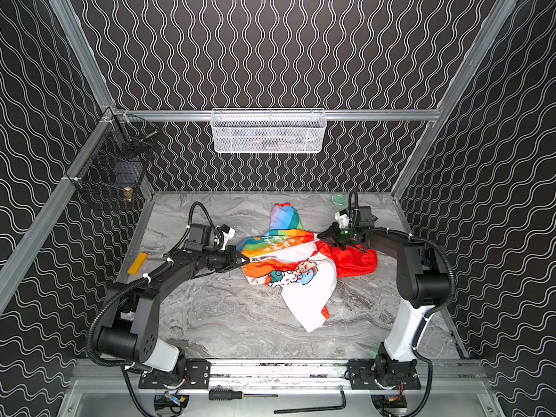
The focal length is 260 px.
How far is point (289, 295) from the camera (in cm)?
89.1
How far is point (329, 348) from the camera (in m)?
0.810
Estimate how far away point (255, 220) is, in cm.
111.9
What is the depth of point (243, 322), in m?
0.855
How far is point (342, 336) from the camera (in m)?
0.826
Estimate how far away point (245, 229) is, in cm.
109.1
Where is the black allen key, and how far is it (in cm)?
(343, 392), 72.4 cm
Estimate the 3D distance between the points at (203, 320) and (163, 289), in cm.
38.1
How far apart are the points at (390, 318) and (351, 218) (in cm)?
35.5
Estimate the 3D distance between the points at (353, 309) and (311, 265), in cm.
19.9
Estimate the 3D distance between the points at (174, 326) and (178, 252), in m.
0.322
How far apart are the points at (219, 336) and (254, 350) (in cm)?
12.0
